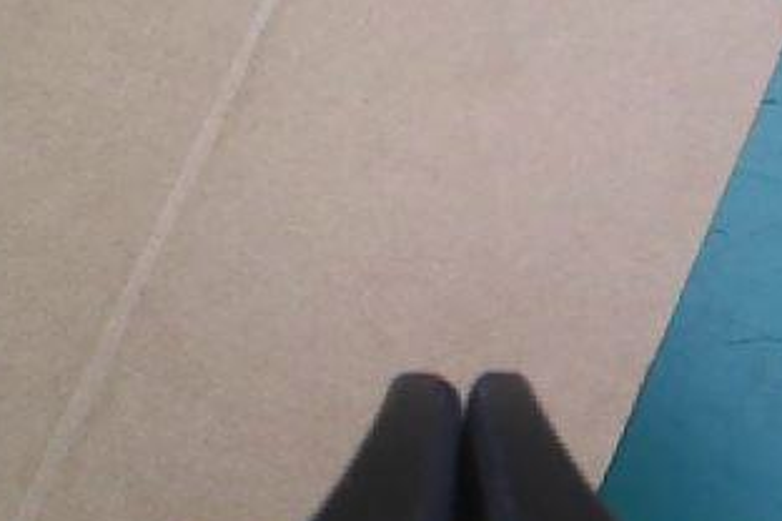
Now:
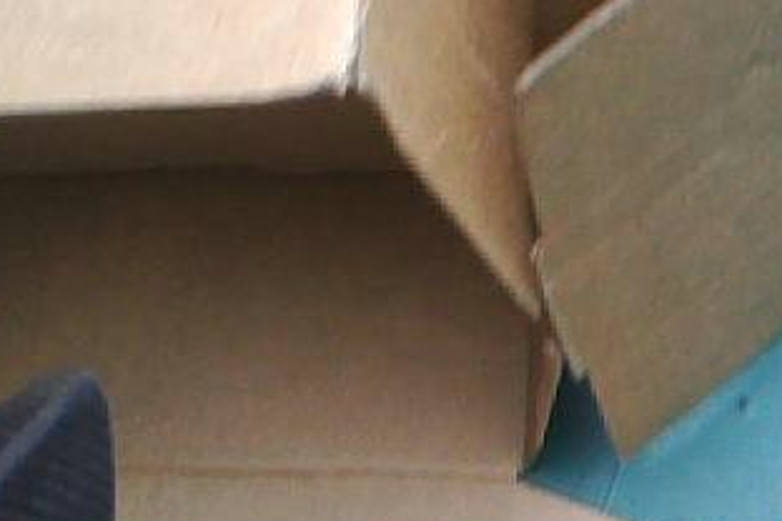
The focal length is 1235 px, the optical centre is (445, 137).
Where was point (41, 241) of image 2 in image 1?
out of view
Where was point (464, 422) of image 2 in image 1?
out of view
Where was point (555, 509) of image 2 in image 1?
out of view
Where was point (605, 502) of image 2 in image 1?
out of view
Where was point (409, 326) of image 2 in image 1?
out of view
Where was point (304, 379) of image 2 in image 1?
out of view
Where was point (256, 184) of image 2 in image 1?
out of view
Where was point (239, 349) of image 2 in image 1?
out of view
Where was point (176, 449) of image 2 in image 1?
out of view
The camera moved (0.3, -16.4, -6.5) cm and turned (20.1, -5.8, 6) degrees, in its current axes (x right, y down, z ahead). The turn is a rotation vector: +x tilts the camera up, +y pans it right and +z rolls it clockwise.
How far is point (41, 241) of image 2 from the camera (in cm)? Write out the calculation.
Same point in image 1: out of view, so can't triangulate
Depth ≈ 45.0 cm
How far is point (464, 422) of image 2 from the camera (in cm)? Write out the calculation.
Same point in image 1: out of view, so can't triangulate
Depth ≈ 38.7 cm
